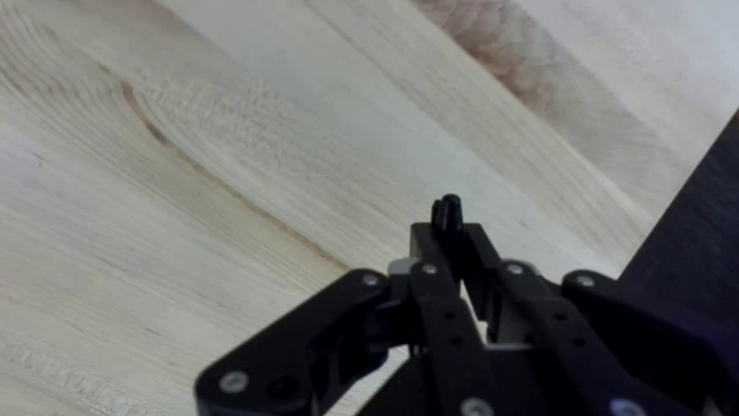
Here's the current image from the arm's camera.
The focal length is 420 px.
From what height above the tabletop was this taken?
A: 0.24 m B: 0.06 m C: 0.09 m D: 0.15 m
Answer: A
